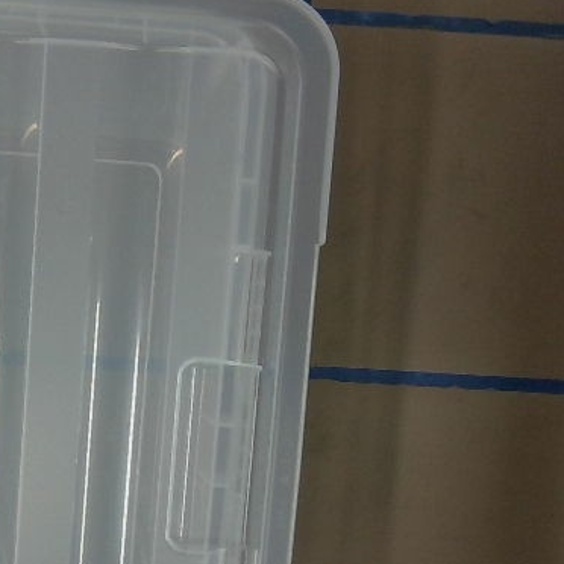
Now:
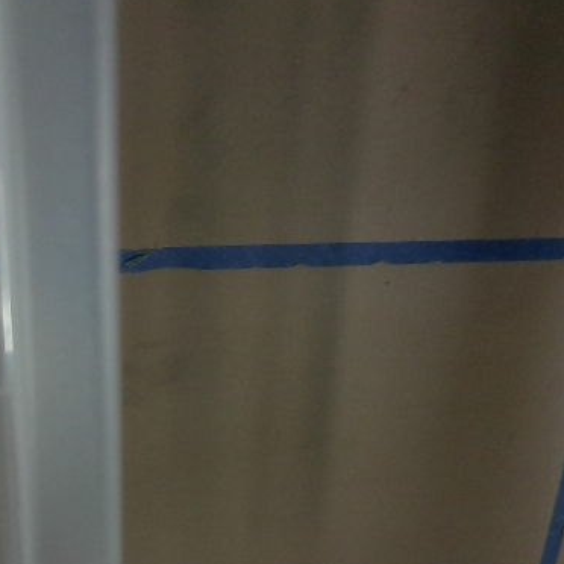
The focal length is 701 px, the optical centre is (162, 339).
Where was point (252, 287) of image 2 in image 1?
[370, 396]
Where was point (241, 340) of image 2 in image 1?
[363, 429]
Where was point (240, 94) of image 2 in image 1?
[366, 284]
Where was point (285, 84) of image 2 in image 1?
[392, 279]
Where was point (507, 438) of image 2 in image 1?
[547, 518]
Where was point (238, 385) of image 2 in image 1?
[360, 460]
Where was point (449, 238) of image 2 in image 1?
[496, 375]
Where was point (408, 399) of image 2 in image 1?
[474, 481]
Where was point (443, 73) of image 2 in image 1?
[486, 278]
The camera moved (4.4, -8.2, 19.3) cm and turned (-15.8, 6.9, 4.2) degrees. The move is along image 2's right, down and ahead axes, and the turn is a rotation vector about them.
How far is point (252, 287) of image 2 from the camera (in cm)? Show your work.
Same point in image 1: (370, 396)
Lens distortion: small
Corrected for the turn = (370, 396) rotated by (15.8, -6.9, -4.2) degrees = (280, 190)
Shift in y = 190 - 287 = -97 px
Pixels from centre = 190 - 339 = -149 px
Depth = (focal length * move down - pixels from centre * move ahead) / shift = (701 * (-8.2) - (-149) * 19.3) / (-97) = (-5748.2 - (-2875.7)) / (-97) = -2872.5 / (-97) = 29.6 cm
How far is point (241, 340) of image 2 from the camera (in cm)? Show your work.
Same point in image 1: (363, 429)
Lens distortion: small
Corrected for the turn = (363, 429) rotated by (15.8, -6.9, -4.2) degrees = (274, 223)
Shift in y = 223 - 340 = -117 px
Pixels from centre = 223 - 339 = -116 px
Depth = (focal length * move down - pixels from centre * move ahead) / shift = (701 * (-8.2) - (-116) * 19.3) / (-117) = (-5748.2 - (-2238.8)) / (-117) = -3509.4 / (-117) = 30.0 cm
